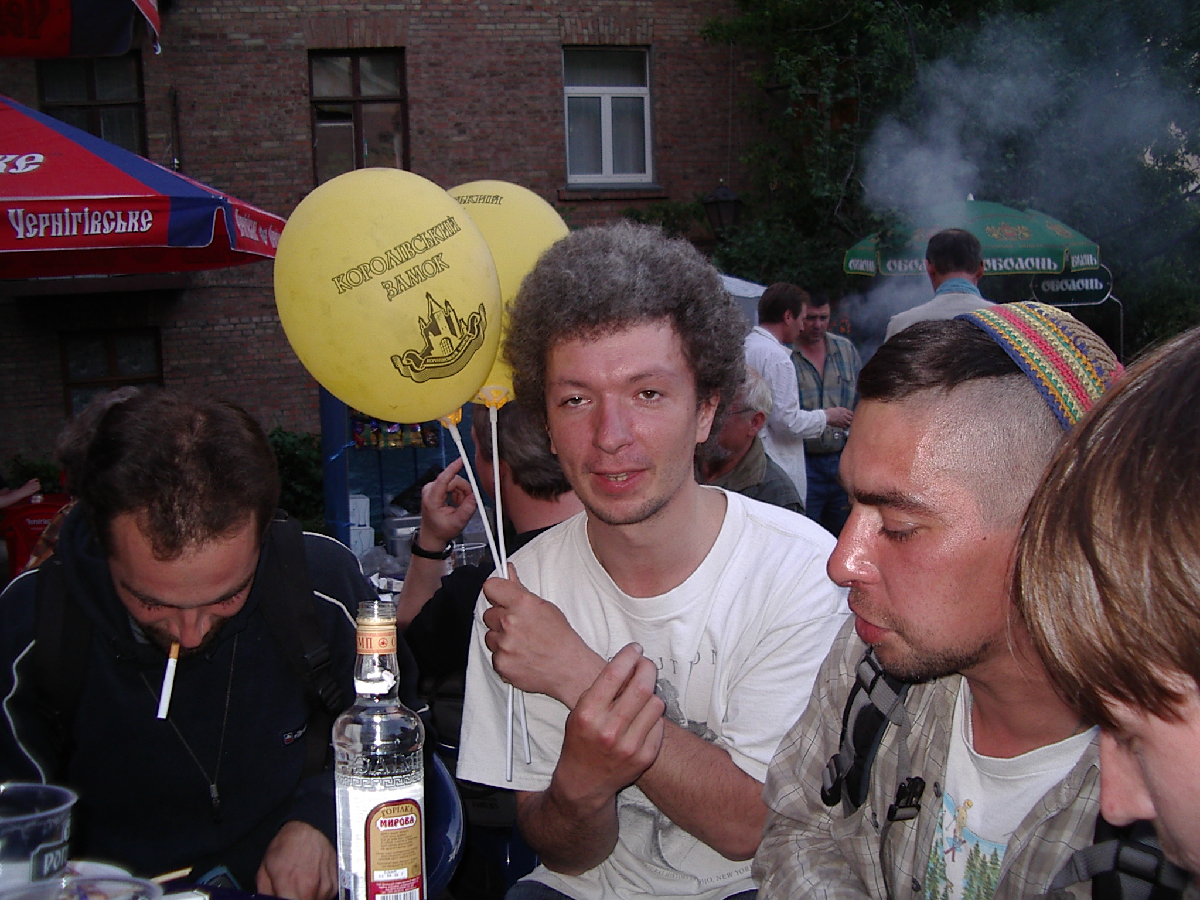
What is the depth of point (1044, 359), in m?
0.841
